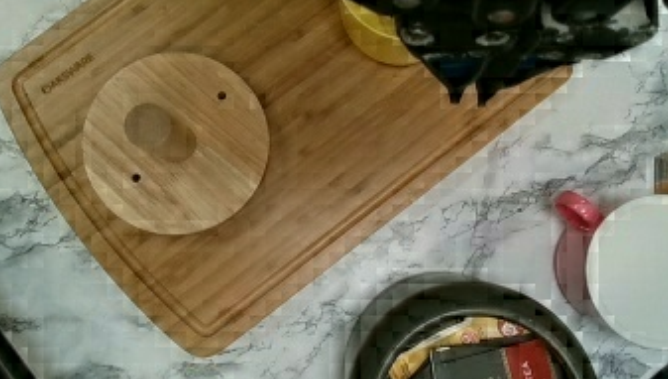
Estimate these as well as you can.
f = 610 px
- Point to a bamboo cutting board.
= (330, 195)
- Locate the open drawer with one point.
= Not in view.
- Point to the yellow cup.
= (375, 36)
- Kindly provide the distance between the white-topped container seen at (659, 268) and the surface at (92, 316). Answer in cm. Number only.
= 44.2
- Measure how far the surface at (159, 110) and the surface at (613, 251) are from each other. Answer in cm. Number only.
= 33.2
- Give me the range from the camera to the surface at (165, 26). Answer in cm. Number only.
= 51.4
